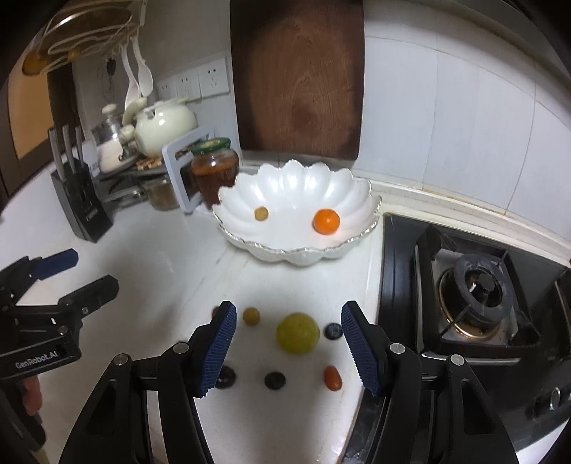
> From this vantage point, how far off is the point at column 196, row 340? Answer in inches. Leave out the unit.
3
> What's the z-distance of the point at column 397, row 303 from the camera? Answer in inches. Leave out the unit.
10
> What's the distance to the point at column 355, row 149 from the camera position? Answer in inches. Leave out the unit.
15
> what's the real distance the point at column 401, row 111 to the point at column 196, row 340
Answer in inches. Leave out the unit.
18
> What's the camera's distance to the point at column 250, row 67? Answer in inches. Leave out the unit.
13
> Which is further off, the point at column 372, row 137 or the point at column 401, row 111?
point at column 372, row 137
